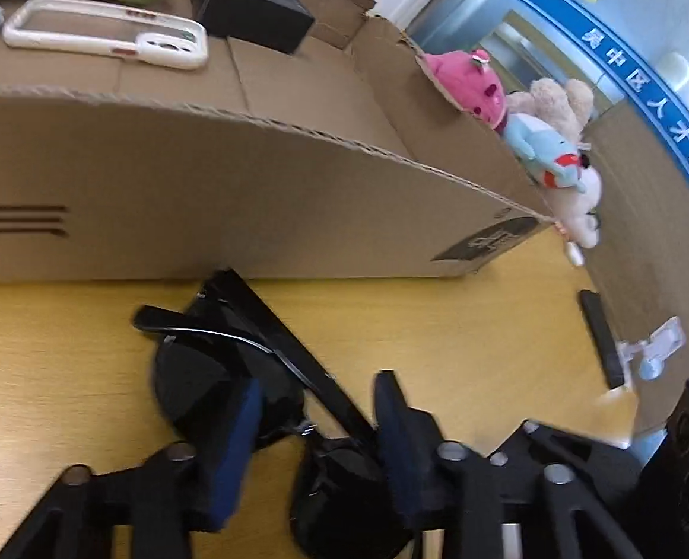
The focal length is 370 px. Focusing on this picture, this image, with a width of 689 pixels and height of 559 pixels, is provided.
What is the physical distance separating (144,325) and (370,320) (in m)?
0.112

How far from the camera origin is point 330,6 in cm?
34.9

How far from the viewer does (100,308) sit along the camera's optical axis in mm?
109

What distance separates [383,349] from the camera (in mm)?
183

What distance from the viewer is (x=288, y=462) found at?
0.404ft

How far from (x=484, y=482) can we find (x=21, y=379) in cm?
13.3

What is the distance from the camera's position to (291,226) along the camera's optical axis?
0.404ft

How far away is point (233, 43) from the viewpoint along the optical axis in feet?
0.832

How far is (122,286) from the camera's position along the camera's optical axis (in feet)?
0.388

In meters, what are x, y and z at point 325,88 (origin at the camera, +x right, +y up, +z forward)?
(-0.015, 0.173, 0.300)

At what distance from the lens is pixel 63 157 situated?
0.062 metres

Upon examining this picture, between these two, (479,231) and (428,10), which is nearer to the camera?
(479,231)

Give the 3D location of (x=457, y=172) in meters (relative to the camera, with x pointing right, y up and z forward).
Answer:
(0.099, 0.092, 0.296)

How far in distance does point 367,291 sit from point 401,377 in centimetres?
4.9

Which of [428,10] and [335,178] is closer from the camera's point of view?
[335,178]

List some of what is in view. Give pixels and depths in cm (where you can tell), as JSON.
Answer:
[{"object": "black box", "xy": [251, 9], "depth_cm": 24.2}, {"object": "small white clip", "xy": [654, 344]}, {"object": "white phone case", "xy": [108, 32]}, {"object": "cardboard box", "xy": [197, 189], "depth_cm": 9.1}]

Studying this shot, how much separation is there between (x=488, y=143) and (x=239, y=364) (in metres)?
0.263

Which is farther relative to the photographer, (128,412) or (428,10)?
(428,10)
